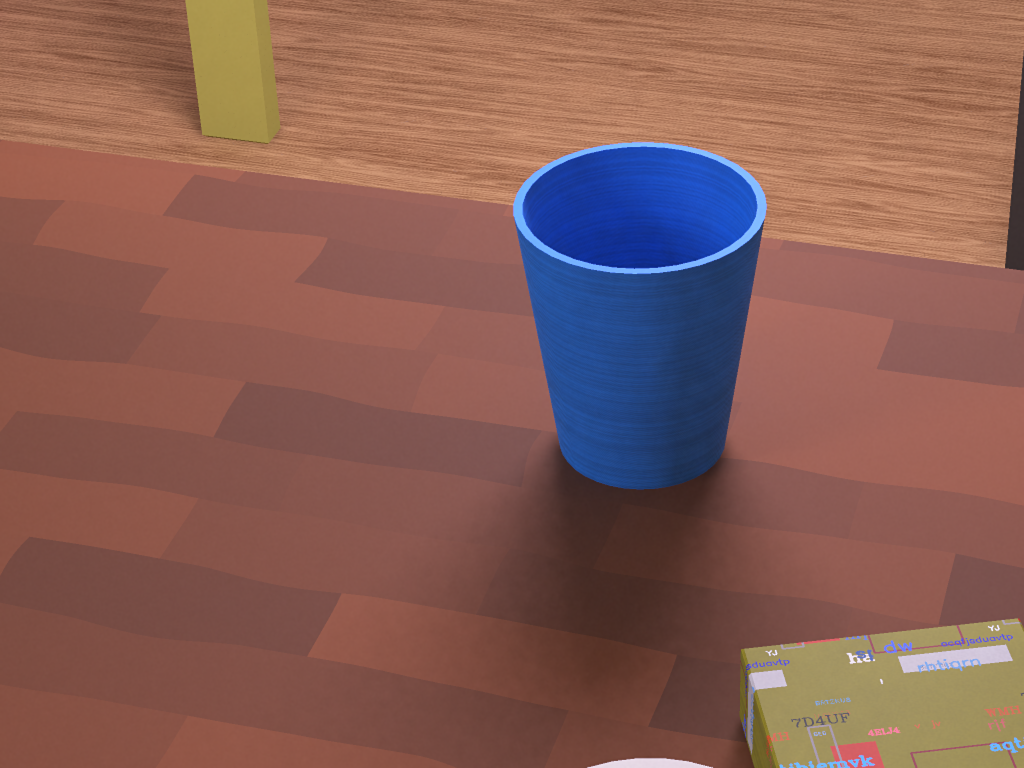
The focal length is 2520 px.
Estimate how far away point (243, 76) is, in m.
2.914
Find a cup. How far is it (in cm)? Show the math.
Position in the image: (644, 326)
Opposite edges: (592, 479), (651, 143)
Apparent size = sqrt((651 - 592)^2 + (479 - 143)^2) = 341 px
Physical size: about 11.8 cm
Distance from the camera = focal length * physical size / apparent size = 2520 * 11.8 / 341 = 87.2 cm
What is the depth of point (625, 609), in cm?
81.8
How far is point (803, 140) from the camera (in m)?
2.922
